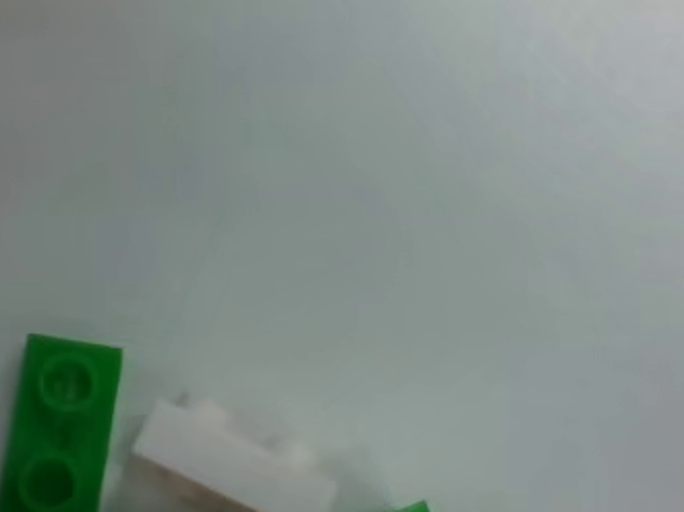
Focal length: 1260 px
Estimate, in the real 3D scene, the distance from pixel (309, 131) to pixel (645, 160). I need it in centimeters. 6.1 centimeters
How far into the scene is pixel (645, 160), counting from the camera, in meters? 0.234 meters
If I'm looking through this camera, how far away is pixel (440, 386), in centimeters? 21.3 centimeters
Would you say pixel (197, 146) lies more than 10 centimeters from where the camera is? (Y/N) Y
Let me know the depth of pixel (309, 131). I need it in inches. 8.7 inches
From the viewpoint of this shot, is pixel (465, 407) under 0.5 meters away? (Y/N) Y
